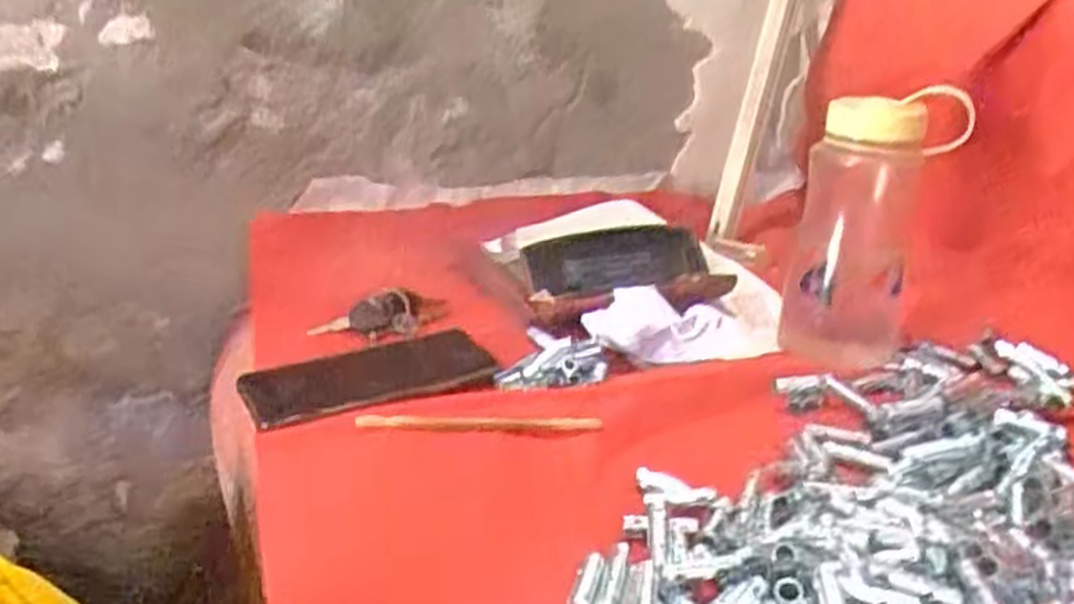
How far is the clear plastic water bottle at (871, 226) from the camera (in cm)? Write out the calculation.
Edge pixels: (934, 84), (836, 368)
Actual size ≈ 21.9 cm
Apparent size = sqrt((934 - 836)^2 + (368 - 84)^2) = 300 px
Focal length ≈ 890 px
Depth = focal length * actual size / apparent size = 890 * 21.9 / 300 = 65.0 cm
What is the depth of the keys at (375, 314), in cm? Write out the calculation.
Edge pixels: (306, 333), (445, 309)
Actual size ≈ 10.8 cm
Apparent size = sqrt((445 - 306)^2 + (333 - 309)^2) = 141 px
Depth = focal length * actual size / apparent size = 890 * 10.8 / 141 = 68.2 cm
